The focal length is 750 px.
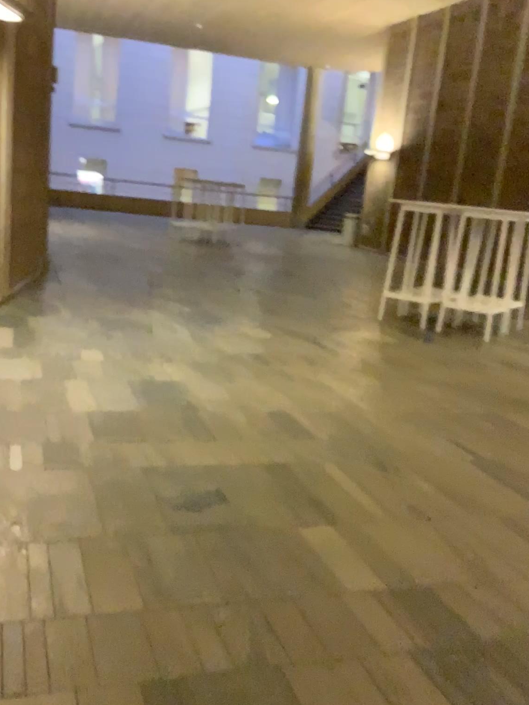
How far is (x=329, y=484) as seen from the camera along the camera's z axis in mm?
3191

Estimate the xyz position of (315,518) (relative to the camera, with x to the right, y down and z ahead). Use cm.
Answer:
(19, 63, 283)

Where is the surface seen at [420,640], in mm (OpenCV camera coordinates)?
(439, 814, 2104)

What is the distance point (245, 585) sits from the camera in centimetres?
229

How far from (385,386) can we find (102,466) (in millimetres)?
2332

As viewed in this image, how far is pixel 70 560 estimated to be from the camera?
2321 millimetres

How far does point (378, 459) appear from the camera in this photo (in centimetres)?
356

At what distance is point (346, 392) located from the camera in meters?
4.61

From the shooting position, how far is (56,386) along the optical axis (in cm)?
406

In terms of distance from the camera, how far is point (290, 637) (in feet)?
6.73

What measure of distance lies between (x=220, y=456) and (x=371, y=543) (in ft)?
3.01

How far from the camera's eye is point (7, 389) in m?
3.92

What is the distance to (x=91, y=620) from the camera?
2.03m

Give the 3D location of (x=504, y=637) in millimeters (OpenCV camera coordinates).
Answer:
(695, 827, 2169)

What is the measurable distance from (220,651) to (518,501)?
1.76 meters
